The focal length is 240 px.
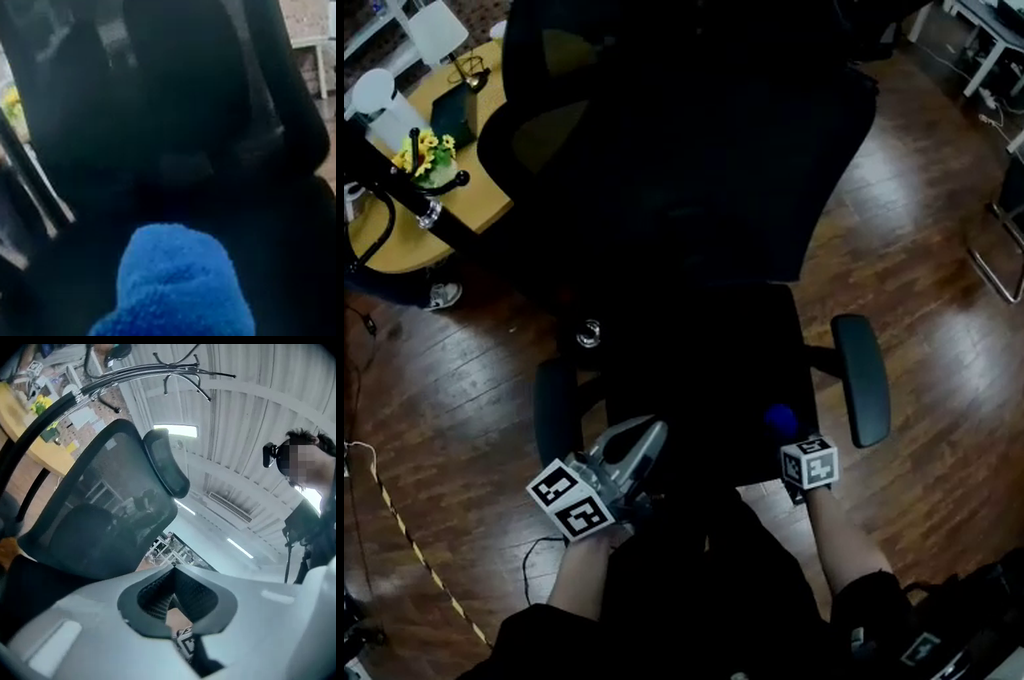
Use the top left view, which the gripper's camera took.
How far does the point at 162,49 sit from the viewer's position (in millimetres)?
316

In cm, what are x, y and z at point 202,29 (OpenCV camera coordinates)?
(4.1, -17.0, 29.7)

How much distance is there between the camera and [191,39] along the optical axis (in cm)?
30.6

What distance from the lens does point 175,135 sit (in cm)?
36.7

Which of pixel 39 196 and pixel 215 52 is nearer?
pixel 215 52

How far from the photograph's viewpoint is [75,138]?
0.393 meters

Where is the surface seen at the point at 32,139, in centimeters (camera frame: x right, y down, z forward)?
(-23.6, -5.9, 41.4)

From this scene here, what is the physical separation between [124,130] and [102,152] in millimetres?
57

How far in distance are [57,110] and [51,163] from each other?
0.342ft

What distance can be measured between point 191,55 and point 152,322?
0.321m

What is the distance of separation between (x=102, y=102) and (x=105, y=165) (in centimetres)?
10.2

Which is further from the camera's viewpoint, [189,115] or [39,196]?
[39,196]

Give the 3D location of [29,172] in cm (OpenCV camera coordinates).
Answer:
(-35.1, -0.4, 58.8)

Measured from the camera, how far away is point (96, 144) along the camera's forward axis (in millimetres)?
391

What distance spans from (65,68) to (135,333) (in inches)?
15.07

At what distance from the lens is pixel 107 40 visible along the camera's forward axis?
32.5 cm

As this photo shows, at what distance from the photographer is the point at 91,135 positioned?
0.385 meters

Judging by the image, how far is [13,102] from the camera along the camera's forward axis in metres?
0.780

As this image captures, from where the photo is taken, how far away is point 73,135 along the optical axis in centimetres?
39.1

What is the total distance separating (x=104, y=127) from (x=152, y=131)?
74mm
